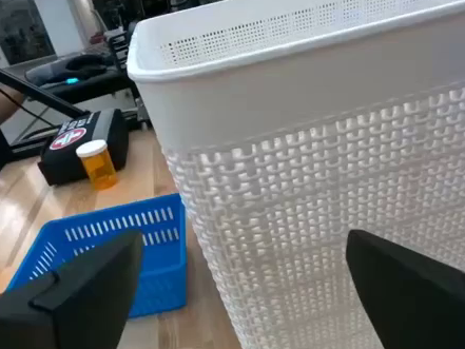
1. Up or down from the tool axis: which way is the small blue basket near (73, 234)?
It's down in the gripper's frame.
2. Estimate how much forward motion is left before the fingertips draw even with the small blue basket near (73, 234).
Something like 8.9 in.
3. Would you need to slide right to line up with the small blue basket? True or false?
False.
